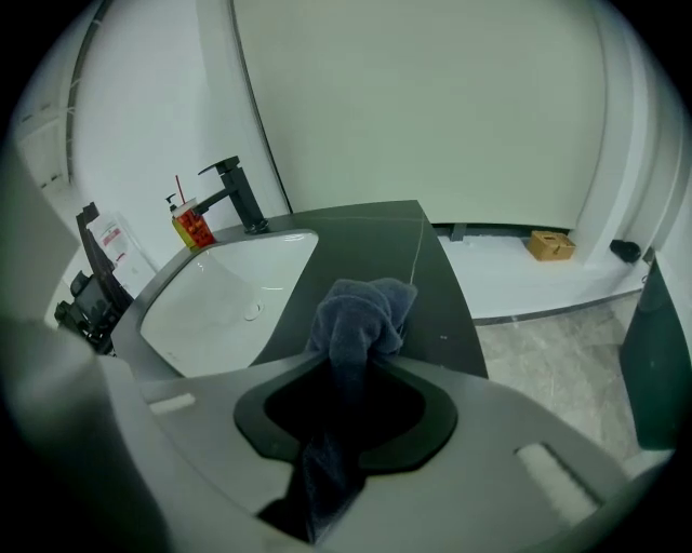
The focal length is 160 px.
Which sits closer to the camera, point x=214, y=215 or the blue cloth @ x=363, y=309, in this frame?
the blue cloth @ x=363, y=309
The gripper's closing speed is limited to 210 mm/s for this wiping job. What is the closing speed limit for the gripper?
The closing speed limit is 210 mm/s.
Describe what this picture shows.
A wide-angle view from a gripper shows a dark cloth held over a black countertop with a white sink, with a small brown box on a ledge in the background.
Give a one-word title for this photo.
Washroom
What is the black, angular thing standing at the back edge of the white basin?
It is a faucet.
